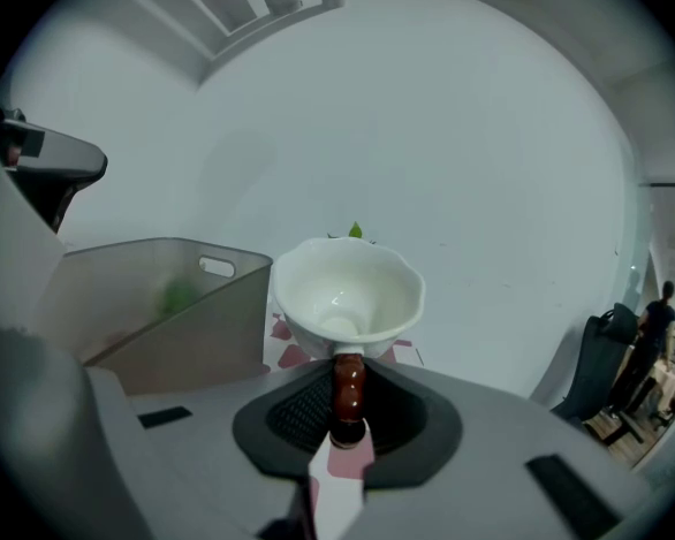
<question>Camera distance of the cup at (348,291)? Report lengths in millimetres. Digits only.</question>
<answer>144</answer>
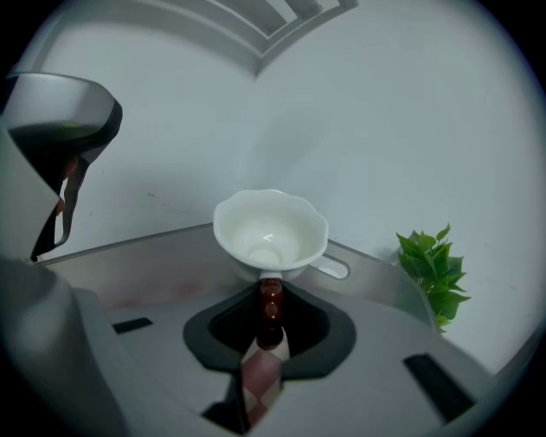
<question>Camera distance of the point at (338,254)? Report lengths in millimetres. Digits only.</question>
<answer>171</answer>
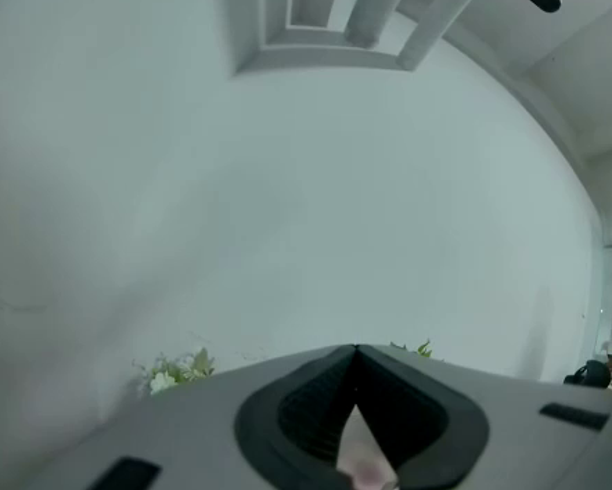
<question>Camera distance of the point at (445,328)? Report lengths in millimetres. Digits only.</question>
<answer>522</answer>
